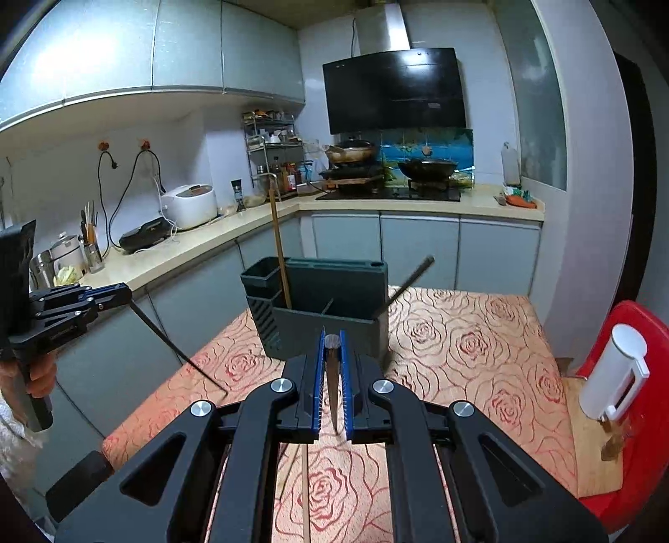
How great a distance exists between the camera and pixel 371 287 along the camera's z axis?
0.34 metres

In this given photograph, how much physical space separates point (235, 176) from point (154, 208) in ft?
1.69

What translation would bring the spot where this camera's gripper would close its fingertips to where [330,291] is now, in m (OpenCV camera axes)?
(-0.004, -0.011, 0.239)

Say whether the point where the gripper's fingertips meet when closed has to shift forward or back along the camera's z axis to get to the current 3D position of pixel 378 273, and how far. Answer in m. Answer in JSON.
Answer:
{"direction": "forward", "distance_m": 0.198}

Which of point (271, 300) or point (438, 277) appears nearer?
point (271, 300)

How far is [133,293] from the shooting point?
1.961 ft

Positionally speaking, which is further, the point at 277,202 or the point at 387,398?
the point at 277,202

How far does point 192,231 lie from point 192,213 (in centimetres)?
9.4

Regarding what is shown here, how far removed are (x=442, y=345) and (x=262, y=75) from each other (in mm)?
1610

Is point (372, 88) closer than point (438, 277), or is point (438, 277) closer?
point (438, 277)

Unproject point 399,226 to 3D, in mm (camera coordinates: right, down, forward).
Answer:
(302, -212, 1115)

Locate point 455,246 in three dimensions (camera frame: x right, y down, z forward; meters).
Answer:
(0.540, -0.121, 1.029)

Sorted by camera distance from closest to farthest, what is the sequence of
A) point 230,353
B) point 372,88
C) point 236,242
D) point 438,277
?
point 230,353 < point 236,242 < point 438,277 < point 372,88

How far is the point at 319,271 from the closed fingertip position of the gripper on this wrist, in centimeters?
23.5

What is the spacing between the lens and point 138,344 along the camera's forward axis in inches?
24.04

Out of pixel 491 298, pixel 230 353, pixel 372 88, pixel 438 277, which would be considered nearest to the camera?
pixel 230 353

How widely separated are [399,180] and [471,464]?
5.509ft

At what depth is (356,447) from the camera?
0.26 metres

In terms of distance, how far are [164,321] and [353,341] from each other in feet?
2.25

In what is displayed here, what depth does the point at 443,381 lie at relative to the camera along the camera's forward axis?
334 mm

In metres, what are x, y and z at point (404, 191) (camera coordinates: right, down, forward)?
(0.379, -0.427, 1.258)

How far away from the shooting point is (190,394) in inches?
13.80

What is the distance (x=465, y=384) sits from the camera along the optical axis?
0.32m

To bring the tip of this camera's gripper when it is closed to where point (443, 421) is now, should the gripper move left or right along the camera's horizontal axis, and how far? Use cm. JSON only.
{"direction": "right", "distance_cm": 3.1}

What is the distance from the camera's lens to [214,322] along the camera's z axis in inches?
35.47

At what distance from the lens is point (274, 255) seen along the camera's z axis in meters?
1.19

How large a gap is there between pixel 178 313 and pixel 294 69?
1704 mm
